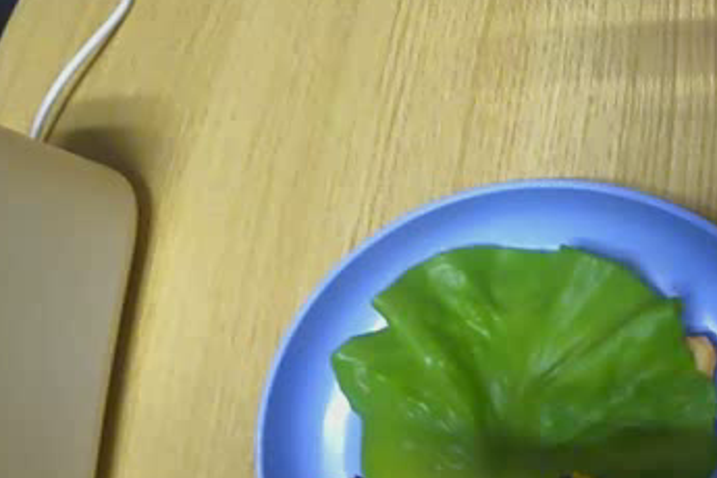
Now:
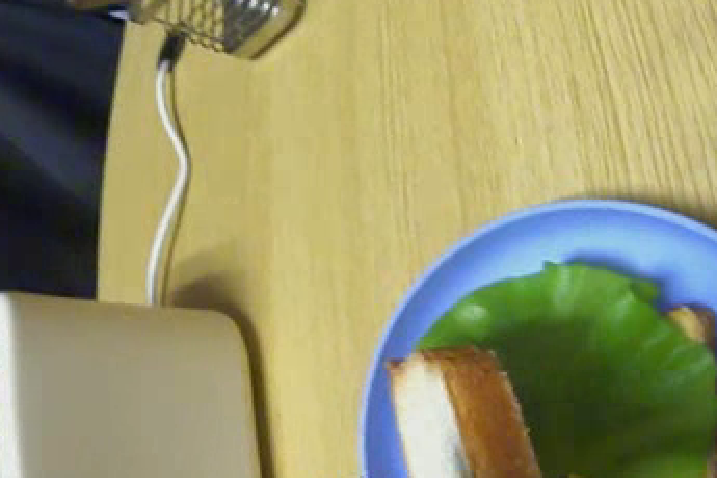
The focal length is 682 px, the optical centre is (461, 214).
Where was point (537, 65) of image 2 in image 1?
[599, 30]
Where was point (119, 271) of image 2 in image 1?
[7, 91]
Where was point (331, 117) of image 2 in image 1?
[328, 4]
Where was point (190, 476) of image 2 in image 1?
[33, 364]
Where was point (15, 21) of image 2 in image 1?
out of view
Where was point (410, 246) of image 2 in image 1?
[377, 171]
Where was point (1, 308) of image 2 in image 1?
out of view
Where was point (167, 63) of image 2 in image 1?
out of view
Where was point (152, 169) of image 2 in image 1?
out of view
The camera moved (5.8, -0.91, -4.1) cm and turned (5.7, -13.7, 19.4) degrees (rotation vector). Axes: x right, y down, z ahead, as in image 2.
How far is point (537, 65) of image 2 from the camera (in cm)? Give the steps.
Match in image 1: (599, 30)
Lens distortion: too large to triangulate
Estimated depth: about 30.4 cm
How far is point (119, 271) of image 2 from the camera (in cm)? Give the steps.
Match in image 1: (7, 91)
Lens distortion: too large to triangulate
Estimated depth: about 57.5 cm
